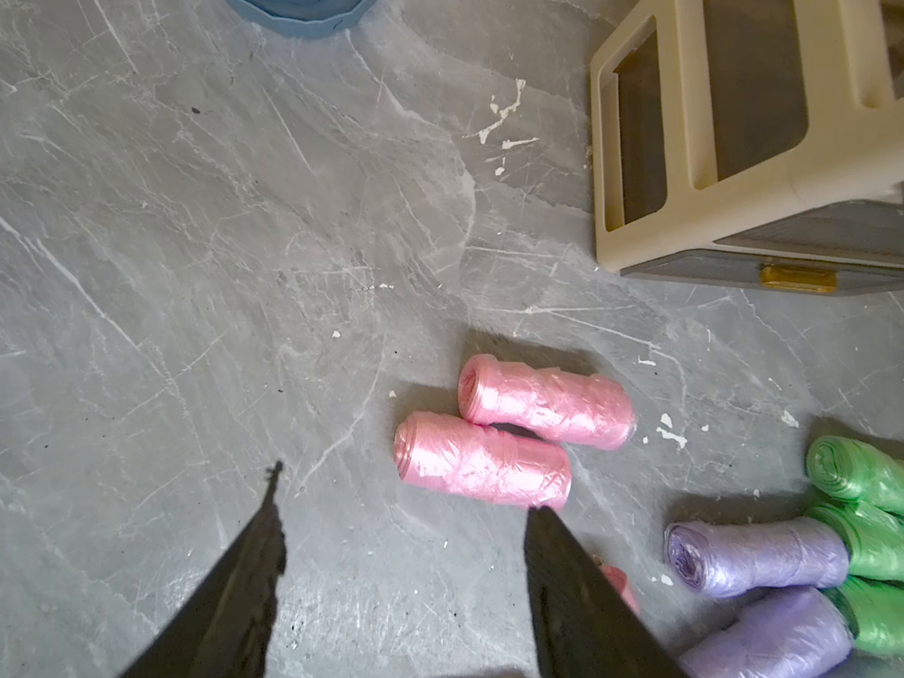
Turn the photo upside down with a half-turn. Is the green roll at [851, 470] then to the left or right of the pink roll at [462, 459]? left
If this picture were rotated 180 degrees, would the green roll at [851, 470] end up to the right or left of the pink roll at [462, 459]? left
